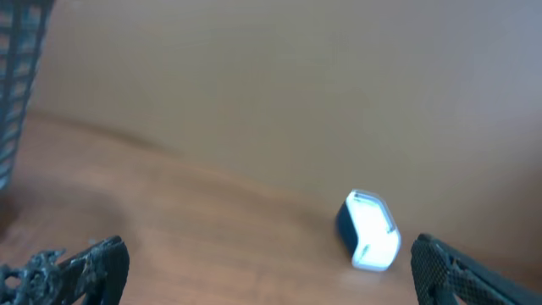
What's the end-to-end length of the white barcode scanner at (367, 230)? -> Somewhere around 15.0 cm.
